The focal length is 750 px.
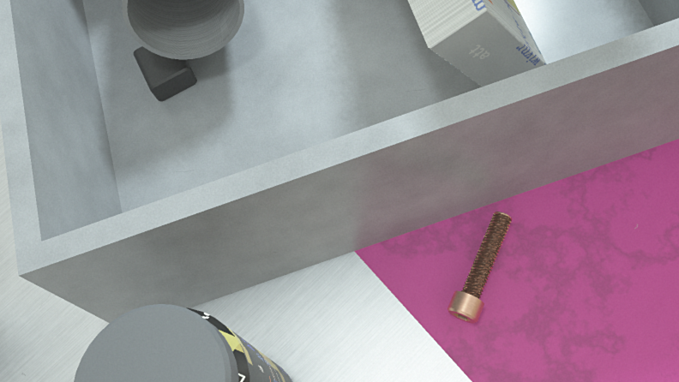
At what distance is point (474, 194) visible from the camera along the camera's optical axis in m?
0.44

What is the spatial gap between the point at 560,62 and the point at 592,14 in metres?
0.17

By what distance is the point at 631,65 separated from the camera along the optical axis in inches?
14.08

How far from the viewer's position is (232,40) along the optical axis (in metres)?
0.54

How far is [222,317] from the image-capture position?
46.6 cm

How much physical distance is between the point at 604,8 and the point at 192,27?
281mm

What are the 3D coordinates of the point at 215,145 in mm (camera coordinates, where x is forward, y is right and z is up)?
(511, -84, 31)

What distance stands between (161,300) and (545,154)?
239 millimetres

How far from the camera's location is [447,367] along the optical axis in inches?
16.97

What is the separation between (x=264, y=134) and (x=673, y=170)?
10.24 inches

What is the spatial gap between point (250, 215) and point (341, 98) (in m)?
0.16

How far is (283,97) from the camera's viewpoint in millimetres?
517

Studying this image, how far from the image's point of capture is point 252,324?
46.1 cm

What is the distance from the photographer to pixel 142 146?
52.1 centimetres

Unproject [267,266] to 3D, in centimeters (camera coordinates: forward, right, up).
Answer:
(44.8, -4.3, -4.5)

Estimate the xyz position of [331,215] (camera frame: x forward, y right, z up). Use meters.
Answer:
(0.409, -0.004, -0.013)

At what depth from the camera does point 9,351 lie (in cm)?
48.1

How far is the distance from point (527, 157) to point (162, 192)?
0.24 metres
